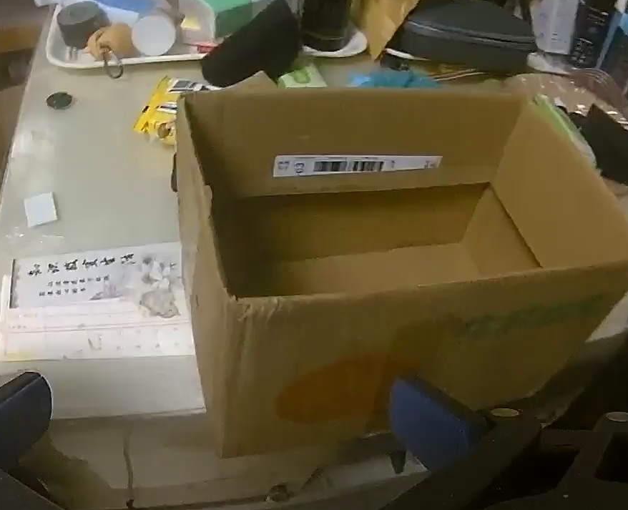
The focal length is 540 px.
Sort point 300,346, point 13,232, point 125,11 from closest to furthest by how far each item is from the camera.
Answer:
point 300,346
point 13,232
point 125,11

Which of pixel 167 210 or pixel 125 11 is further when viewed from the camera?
pixel 125 11

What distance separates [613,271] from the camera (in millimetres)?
269

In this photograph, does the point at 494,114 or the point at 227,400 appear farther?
the point at 494,114

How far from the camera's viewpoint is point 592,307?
0.964 feet

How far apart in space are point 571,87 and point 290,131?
0.578 m

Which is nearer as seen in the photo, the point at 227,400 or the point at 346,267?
the point at 227,400

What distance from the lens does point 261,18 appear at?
55.6 cm

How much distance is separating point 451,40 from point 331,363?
22.05 inches

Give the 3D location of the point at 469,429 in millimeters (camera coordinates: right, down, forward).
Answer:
(33, 35, 102)

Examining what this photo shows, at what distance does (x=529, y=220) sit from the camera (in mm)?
390

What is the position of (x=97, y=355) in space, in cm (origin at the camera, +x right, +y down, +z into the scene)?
(-15.8, 7.5, 36.2)

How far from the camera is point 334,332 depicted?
229mm

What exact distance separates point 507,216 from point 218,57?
1.203 feet

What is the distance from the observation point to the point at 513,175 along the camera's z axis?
40.0cm

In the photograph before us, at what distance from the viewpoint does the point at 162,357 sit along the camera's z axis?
1.224 ft

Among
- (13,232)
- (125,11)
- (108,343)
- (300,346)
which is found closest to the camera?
(300,346)

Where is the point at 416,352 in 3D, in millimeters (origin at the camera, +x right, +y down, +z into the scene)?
(53, 49, 263)

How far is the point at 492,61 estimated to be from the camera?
0.690 meters

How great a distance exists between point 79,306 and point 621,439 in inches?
15.12

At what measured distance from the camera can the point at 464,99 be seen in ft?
1.184

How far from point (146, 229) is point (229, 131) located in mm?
162

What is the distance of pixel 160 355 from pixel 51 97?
36.3cm
